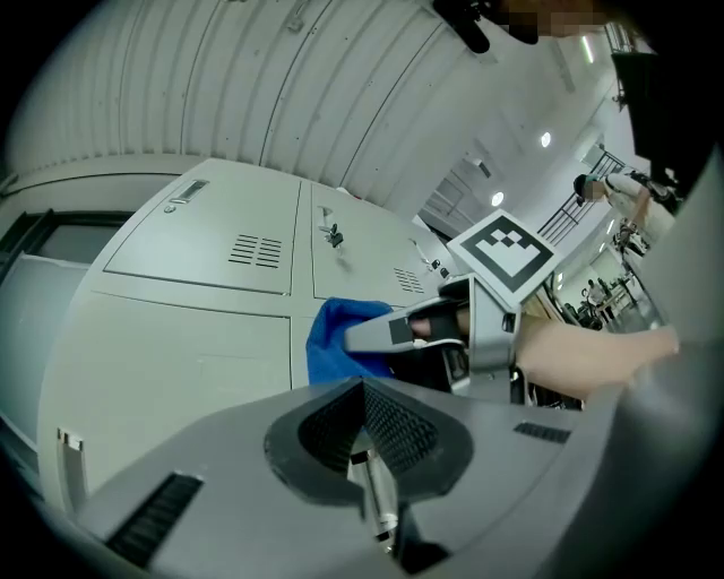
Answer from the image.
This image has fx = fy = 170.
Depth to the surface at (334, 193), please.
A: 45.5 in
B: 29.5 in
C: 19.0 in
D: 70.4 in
C
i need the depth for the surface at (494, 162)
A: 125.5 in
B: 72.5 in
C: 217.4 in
A
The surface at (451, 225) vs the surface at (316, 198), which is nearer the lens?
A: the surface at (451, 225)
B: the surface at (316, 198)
B
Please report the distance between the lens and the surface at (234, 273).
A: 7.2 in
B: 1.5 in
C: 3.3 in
A
